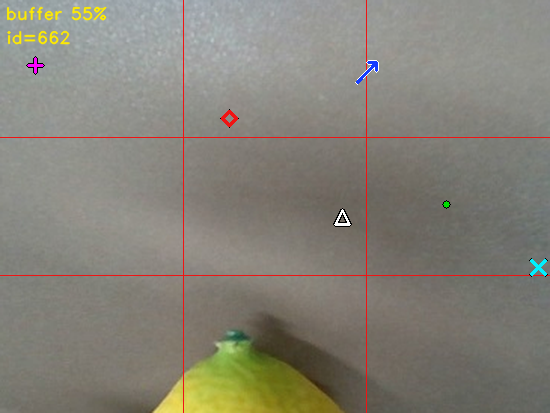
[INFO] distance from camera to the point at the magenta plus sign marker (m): 0.155
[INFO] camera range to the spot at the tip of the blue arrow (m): 0.151
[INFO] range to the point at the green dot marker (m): 0.156
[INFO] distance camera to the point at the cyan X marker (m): 0.158
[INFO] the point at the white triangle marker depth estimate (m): 0.158
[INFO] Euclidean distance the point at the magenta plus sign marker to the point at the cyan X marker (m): 0.144
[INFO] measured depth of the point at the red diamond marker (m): 0.155
